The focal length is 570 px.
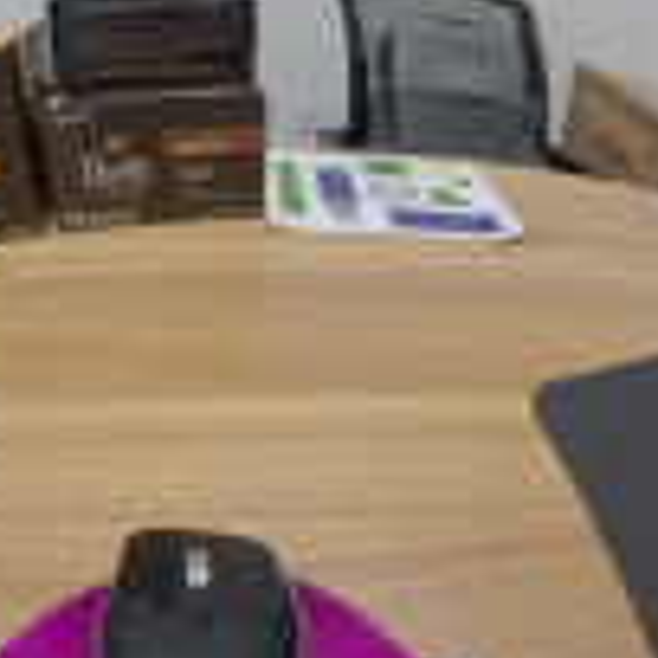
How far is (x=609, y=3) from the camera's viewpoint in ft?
4.603

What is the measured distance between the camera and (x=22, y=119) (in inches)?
12.14

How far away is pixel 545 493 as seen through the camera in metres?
0.250

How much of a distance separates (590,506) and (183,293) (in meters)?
0.254

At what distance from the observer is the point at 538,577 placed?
0.216 meters

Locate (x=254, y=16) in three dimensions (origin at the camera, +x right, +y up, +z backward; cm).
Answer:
(-3.7, 19.8, -31.5)

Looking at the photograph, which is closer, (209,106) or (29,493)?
(29,493)

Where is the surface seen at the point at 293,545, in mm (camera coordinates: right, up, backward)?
(-12, -86, -215)

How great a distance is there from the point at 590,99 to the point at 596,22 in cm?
53.9

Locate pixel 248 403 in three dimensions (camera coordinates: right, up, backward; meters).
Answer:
(-0.038, -0.036, -0.269)

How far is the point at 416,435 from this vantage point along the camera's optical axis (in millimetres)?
267

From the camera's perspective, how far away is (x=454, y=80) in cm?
85.3

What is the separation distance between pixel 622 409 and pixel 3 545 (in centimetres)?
32.7

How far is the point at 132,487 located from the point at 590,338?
0.956 ft

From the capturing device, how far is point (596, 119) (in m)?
1.197

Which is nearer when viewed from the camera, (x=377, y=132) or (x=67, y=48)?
(x=67, y=48)

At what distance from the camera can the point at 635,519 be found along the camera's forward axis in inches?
9.45

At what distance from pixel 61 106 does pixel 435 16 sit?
2.627 feet

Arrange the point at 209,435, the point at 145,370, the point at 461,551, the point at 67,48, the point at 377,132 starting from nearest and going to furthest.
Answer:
1. the point at 461,551
2. the point at 209,435
3. the point at 145,370
4. the point at 67,48
5. the point at 377,132

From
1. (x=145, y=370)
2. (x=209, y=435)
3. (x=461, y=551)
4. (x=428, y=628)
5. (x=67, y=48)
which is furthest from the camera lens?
(x=67, y=48)

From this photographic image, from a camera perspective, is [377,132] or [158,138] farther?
[377,132]

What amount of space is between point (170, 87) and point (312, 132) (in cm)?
135.4

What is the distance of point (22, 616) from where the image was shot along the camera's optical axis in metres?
0.170
